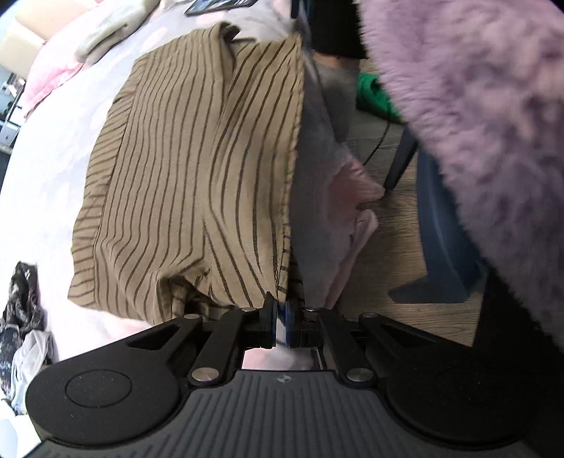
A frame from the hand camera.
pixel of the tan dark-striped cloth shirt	(197, 169)
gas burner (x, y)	not visible
